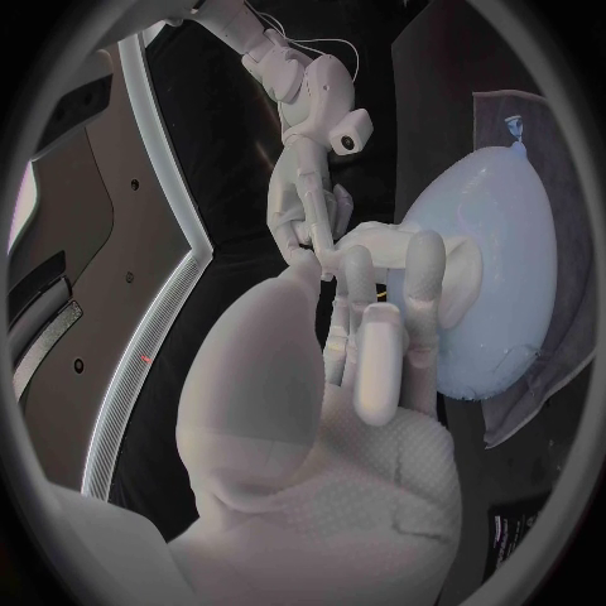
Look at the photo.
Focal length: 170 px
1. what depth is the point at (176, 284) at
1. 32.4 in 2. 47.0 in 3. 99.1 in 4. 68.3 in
2. 47.0 in
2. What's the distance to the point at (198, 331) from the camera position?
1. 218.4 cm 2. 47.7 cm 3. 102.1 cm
3. 102.1 cm
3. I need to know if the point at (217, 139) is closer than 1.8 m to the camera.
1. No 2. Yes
2. Yes
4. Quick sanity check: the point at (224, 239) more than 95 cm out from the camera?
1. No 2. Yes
2. Yes
